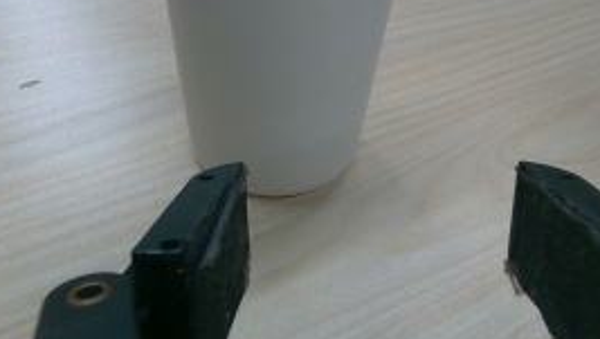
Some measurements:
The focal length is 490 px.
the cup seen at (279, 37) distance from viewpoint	13 cm
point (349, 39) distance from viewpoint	14 cm
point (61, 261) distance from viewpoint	17 cm
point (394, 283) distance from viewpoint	17 cm
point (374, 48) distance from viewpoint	16 cm
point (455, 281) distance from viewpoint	17 cm
